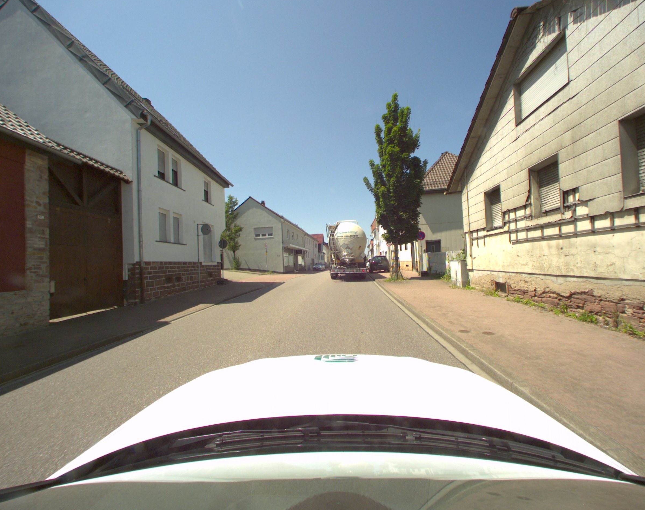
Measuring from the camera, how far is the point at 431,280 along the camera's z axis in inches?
511

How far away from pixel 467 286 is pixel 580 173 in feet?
19.0

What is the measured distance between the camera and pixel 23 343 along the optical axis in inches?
217

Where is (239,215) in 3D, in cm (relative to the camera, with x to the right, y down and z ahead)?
(-1024, -485, 3304)

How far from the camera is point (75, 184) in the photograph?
27.7ft

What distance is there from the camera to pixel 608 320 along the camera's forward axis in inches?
168

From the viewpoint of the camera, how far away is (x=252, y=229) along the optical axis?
32.8 metres

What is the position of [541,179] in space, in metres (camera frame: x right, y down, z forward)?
(5.10, -1.73, 5.89)

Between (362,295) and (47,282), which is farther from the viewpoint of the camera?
(362,295)

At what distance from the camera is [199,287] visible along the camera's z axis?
14500mm

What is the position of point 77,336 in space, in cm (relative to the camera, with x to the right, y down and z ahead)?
(-537, 177, 598)

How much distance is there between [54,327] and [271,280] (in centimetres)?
1489

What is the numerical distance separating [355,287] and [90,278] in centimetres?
997

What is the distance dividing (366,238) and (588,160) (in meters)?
12.2

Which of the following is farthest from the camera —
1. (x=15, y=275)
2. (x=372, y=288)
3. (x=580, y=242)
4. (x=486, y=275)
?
(x=372, y=288)

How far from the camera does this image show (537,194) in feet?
19.7

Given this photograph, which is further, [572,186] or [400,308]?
[400,308]

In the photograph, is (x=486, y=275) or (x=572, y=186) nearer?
(x=572, y=186)

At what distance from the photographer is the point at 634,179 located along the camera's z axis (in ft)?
12.8

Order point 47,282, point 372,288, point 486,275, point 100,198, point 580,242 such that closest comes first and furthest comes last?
point 580,242 → point 47,282 → point 486,275 → point 100,198 → point 372,288

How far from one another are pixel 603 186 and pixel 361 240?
483 inches

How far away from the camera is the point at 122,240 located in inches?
396

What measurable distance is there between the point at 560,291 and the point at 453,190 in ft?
19.9
